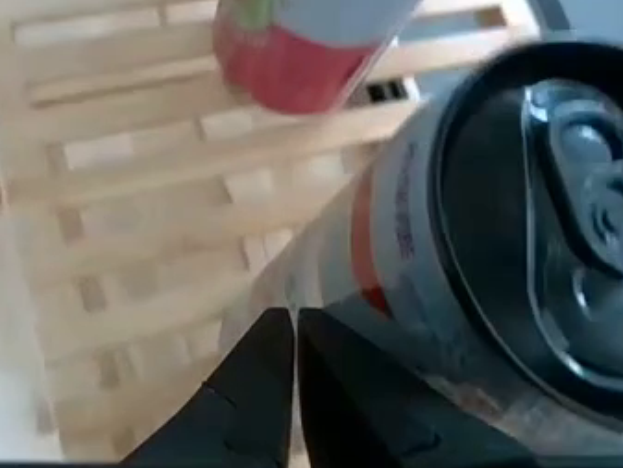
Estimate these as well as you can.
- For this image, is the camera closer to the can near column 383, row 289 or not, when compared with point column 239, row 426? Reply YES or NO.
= NO
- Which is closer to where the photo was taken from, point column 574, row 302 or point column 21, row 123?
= point column 574, row 302
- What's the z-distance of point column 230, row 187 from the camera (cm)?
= 23.2
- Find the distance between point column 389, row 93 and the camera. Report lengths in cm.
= 26.7
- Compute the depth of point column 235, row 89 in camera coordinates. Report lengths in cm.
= 23.8
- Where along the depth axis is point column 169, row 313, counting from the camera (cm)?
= 21.3
